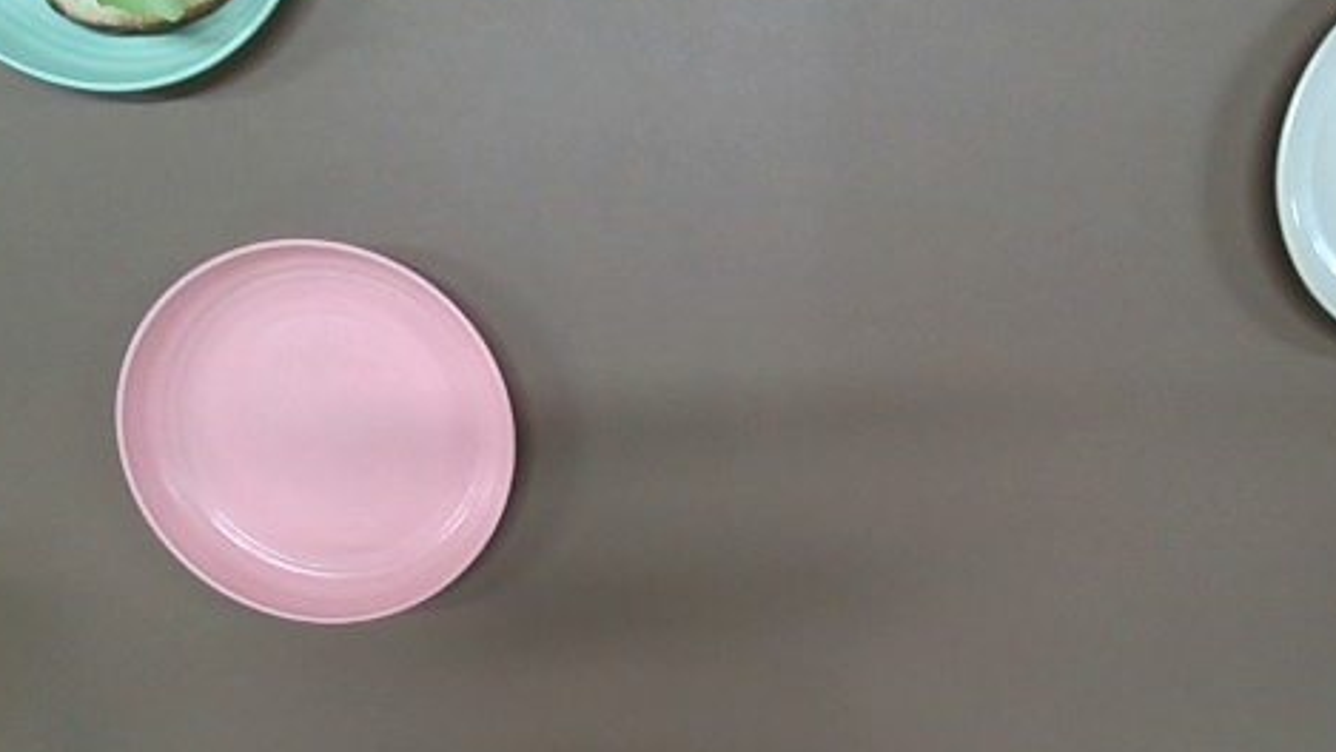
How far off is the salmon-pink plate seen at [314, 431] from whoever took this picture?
57.2 centimetres
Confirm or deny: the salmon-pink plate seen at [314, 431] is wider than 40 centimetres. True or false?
False
